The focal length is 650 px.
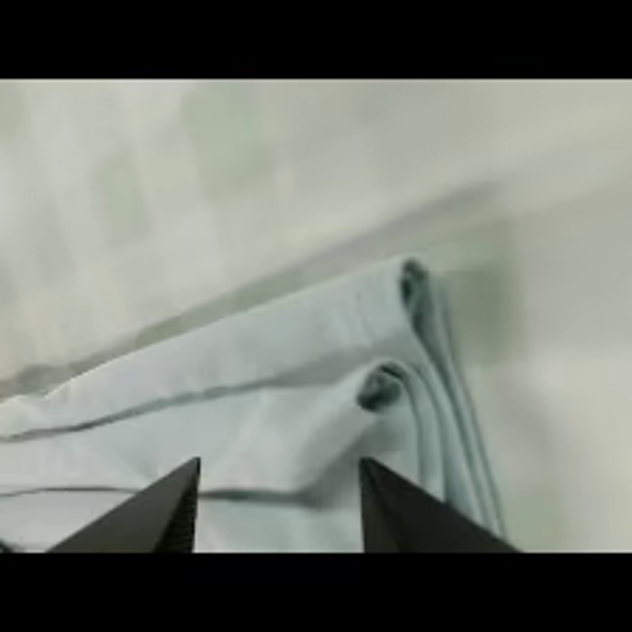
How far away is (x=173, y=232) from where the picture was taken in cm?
28.1

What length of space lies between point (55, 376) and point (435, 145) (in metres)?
0.290

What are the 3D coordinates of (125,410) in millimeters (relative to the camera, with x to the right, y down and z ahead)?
(-78, 31, 339)

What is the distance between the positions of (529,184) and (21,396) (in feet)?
1.171

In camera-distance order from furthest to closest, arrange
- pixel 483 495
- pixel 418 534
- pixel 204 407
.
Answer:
pixel 204 407, pixel 483 495, pixel 418 534

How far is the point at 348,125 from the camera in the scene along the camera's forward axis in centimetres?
20.4

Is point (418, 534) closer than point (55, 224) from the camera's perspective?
Yes

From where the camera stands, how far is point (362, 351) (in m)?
0.222

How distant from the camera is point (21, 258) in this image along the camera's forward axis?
0.386 metres

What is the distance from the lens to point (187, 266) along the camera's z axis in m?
0.281

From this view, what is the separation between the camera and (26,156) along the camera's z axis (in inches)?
13.67

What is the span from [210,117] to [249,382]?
105 mm

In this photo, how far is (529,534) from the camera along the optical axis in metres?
0.201

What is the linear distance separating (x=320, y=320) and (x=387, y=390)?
0.115ft

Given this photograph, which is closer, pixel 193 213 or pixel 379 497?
pixel 379 497

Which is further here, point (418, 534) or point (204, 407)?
point (204, 407)

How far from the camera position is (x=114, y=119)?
287mm

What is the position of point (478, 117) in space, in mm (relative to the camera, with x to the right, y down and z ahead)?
(55, -64, 176)

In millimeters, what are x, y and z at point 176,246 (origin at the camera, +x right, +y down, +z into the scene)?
(-43, -46, 283)

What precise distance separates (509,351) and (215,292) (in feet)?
0.421

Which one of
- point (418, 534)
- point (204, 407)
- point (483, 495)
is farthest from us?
point (204, 407)

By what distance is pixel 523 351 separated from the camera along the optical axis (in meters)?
0.186

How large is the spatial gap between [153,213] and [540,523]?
0.198 meters
